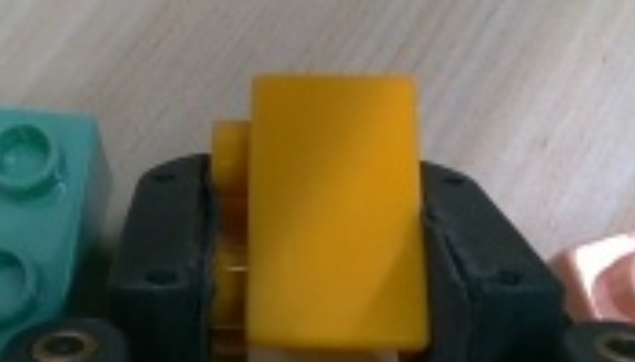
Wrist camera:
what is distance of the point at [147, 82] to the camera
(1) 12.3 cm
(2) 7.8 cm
1
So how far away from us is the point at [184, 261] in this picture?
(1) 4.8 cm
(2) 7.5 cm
2
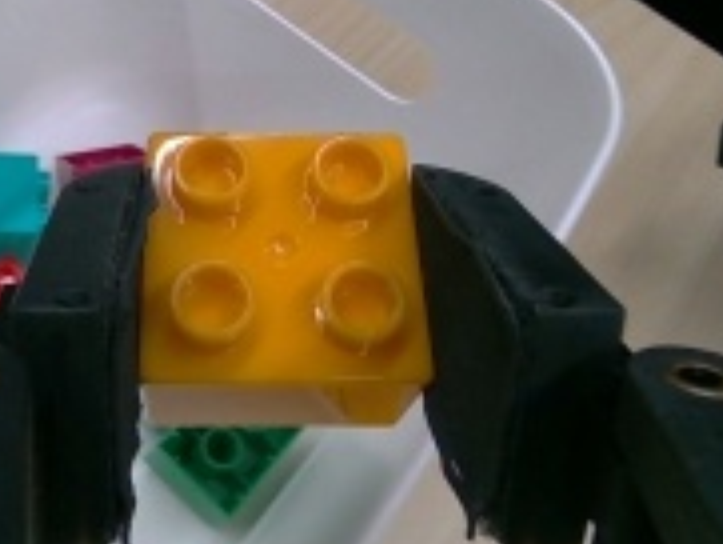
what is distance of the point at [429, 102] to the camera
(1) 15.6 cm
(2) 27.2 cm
2
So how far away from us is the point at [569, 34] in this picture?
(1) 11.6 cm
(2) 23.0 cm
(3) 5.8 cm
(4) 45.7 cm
2
